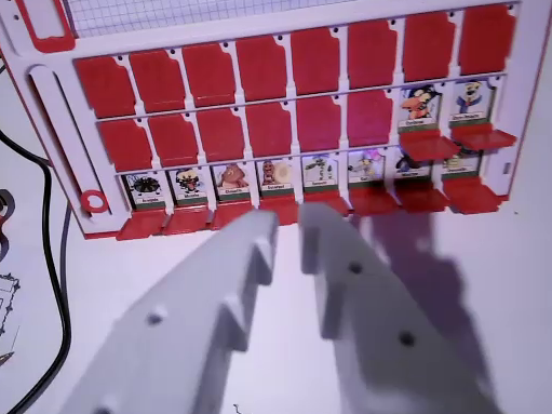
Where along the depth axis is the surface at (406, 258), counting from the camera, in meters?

Depth: 0.274 m.

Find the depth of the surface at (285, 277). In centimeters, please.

Somewhere near 27.6 cm.

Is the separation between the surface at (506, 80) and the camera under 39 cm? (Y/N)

Y

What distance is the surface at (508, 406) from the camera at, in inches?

Its depth is about 10.1 in.

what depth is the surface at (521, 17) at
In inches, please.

It's about 7.9 in away.

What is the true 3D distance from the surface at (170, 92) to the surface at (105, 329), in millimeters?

I get 178 mm.

